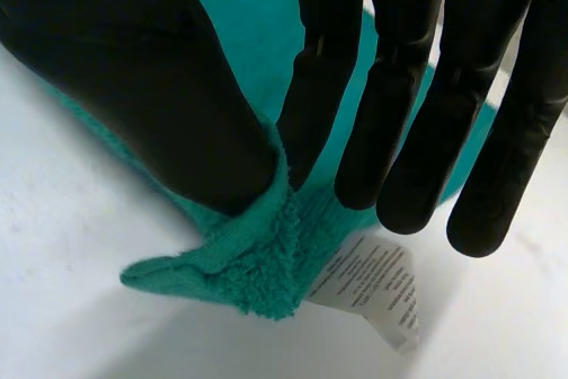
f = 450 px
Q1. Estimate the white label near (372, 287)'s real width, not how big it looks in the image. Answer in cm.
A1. 4.4 cm

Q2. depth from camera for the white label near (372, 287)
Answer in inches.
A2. 7.5 in

